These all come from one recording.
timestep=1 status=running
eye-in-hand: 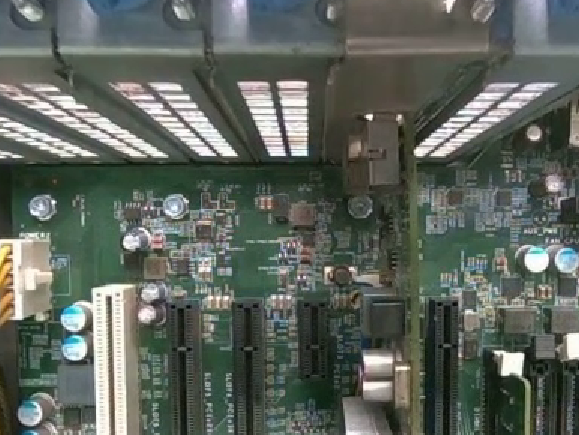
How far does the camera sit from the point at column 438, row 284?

18.7 cm

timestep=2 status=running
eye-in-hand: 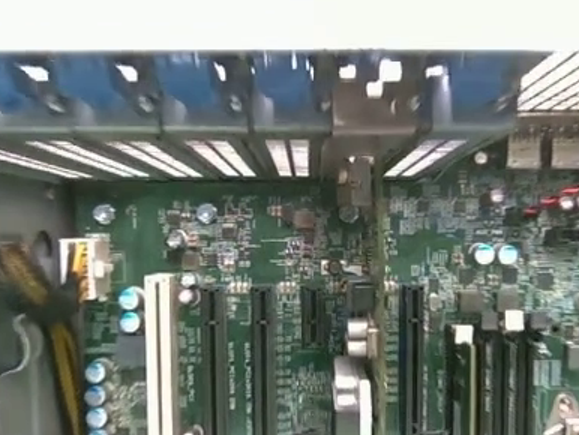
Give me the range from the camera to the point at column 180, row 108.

13.9 cm

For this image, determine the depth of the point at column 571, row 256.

24.1 cm

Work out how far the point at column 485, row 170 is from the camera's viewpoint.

24.2 cm

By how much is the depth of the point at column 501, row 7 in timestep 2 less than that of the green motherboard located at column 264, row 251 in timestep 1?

9.4 cm

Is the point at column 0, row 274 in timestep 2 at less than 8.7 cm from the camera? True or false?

false

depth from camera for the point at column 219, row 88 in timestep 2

13.6 cm

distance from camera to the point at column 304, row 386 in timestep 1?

18.7 cm

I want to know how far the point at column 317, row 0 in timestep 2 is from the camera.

9.7 cm

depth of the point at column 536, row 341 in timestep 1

16.9 cm

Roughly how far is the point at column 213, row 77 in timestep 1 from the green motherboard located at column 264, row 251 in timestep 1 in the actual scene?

10.0 cm

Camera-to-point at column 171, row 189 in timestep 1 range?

19.2 cm

